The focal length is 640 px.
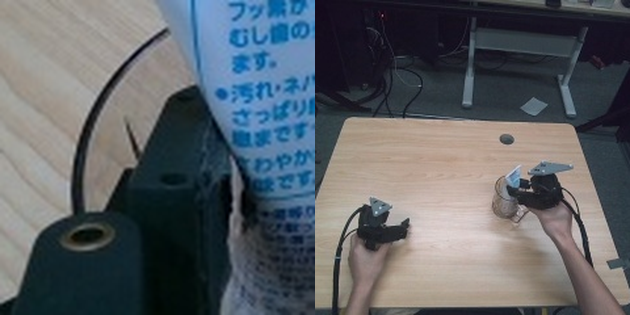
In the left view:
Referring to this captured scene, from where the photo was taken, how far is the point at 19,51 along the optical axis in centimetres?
26.8

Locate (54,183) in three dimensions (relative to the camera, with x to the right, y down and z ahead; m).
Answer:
(-0.034, 0.009, 0.233)

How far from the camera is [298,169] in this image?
0.277 feet

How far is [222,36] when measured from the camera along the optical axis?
0.078 m

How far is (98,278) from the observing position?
67mm

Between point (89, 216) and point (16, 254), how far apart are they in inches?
5.94

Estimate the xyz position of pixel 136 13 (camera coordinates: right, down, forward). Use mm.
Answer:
(-8, -60, 267)

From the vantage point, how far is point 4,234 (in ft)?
0.743

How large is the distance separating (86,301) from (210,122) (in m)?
0.035

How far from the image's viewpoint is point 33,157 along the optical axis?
9.45 inches

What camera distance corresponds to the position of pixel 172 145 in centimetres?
8.4

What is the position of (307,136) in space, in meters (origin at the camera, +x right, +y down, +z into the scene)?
(0.020, -0.003, 0.082)

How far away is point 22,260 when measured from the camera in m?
0.220

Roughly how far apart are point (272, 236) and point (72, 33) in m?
0.193

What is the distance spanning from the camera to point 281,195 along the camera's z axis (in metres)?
0.087
